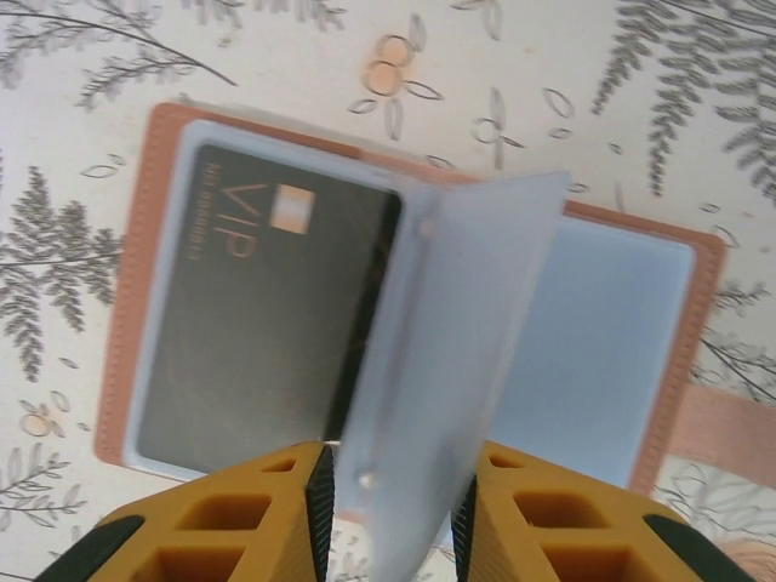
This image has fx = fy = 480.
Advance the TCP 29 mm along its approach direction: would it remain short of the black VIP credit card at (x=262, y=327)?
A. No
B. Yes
B
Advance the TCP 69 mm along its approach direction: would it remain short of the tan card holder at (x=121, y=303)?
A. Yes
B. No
B
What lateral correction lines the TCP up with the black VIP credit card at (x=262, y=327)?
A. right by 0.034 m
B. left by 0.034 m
B
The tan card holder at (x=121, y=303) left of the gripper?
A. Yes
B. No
A
